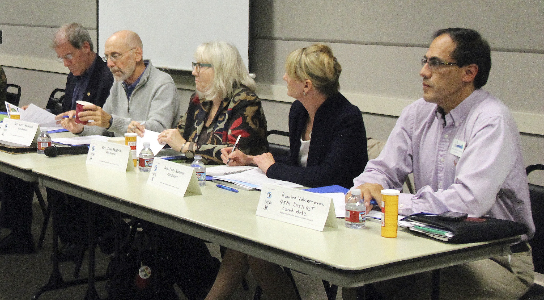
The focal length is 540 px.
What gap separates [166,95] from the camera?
321 cm

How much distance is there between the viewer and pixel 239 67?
278 centimetres

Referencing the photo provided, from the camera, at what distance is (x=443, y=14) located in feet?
10.7

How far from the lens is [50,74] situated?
21.0ft

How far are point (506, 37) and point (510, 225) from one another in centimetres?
185

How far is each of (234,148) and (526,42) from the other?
5.70ft

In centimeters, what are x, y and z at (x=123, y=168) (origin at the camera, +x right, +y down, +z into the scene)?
(-64, 8, 234)

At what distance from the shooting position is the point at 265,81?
4344 mm

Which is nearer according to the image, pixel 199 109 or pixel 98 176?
pixel 98 176

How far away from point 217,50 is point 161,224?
1234 millimetres

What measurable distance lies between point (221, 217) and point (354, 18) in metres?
2.40

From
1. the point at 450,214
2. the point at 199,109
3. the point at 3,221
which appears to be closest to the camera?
the point at 450,214

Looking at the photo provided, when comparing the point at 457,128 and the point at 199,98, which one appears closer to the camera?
the point at 457,128

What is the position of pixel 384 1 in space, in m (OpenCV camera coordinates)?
(0.73, -0.96, 3.53)

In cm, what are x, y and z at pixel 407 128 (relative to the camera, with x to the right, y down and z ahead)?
(52, -8, 209)

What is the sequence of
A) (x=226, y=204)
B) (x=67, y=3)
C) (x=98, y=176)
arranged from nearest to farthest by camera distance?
(x=226, y=204) → (x=98, y=176) → (x=67, y=3)

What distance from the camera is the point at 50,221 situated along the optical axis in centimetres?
396

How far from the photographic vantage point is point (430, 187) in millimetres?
1827

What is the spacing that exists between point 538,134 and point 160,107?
2.13 meters

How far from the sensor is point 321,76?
2.32 metres

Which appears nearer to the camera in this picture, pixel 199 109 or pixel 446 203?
pixel 446 203

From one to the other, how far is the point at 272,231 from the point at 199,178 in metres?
0.67

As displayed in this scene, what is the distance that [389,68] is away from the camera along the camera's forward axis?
3.57m
